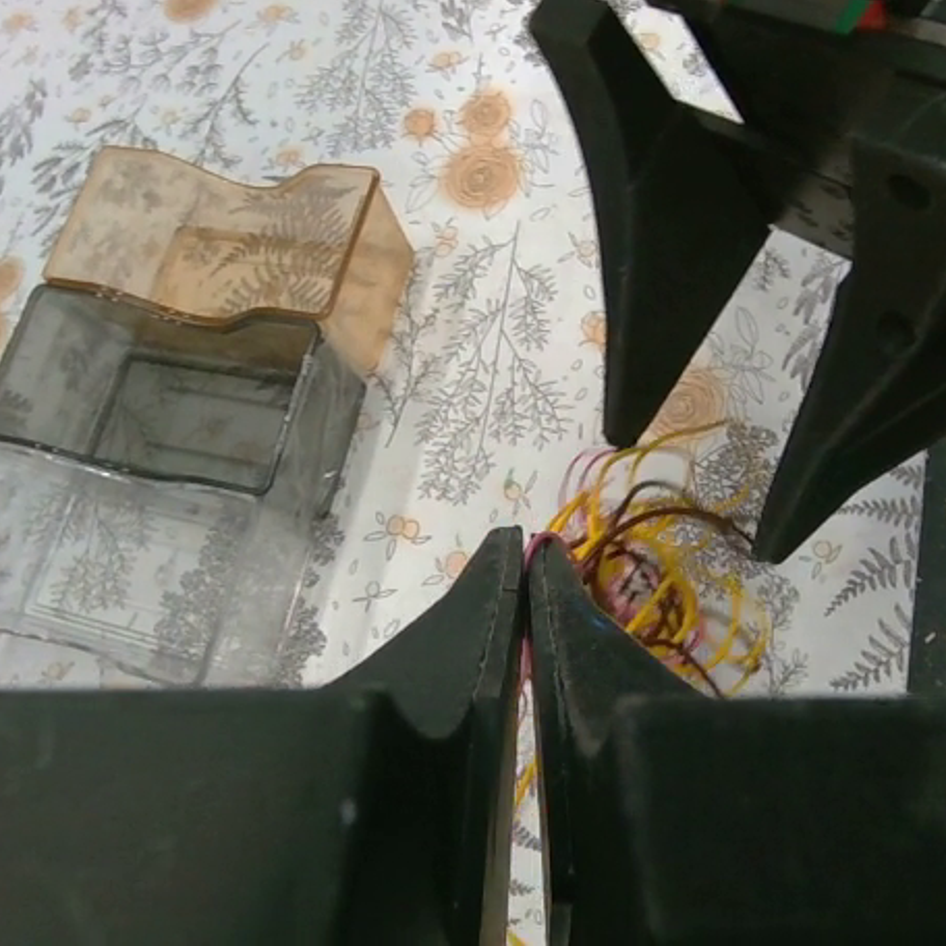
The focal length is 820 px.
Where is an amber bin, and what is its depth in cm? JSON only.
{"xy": [169, 235], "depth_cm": 46.2}
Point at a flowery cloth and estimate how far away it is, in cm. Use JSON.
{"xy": [256, 65], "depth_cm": 50.4}
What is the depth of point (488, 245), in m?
0.43
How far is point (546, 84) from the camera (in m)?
0.45
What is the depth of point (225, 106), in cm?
49.8
